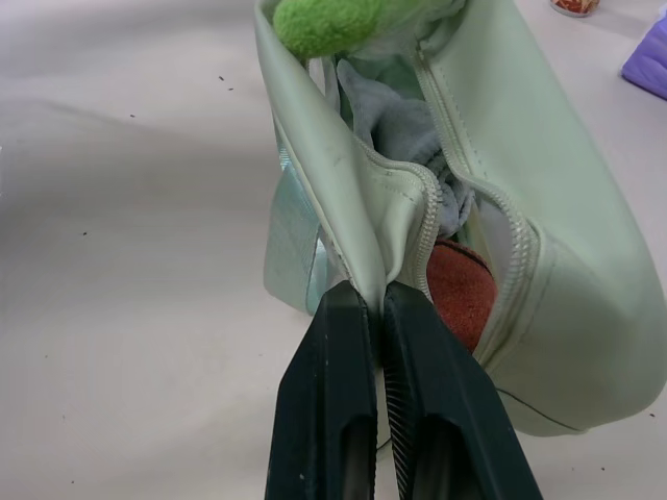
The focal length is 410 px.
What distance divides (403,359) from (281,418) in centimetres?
2.2

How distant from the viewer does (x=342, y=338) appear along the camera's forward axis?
7.1 cm

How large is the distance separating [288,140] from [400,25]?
4.4 centimetres

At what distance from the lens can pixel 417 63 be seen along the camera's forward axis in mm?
123

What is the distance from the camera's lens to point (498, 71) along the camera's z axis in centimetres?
11.5

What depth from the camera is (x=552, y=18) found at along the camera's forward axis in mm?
478

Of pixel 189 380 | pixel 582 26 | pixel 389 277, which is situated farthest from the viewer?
pixel 582 26

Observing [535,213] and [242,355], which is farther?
[242,355]

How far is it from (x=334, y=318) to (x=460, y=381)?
0.080 ft

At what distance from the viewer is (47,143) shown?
29.5cm

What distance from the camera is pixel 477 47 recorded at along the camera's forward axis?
4.59 inches

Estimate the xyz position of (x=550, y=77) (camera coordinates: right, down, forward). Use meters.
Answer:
(0.062, -0.048, 0.112)

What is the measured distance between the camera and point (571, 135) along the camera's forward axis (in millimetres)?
107

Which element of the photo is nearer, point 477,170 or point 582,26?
point 477,170

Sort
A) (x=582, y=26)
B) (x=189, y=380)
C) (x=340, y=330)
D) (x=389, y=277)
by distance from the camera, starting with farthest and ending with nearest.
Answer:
(x=582, y=26)
(x=189, y=380)
(x=389, y=277)
(x=340, y=330)

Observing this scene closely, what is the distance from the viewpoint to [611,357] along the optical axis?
9.8 cm

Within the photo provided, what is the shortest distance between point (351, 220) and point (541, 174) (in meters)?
0.055

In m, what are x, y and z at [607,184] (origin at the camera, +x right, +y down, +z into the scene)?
(0.071, -0.016, 0.102)

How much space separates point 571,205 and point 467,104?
4.1 cm

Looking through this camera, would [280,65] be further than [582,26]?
No

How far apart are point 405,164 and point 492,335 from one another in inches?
1.88

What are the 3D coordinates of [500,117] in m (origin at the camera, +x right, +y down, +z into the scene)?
(0.049, -0.038, 0.115)

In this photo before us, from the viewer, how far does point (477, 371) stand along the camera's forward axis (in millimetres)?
67
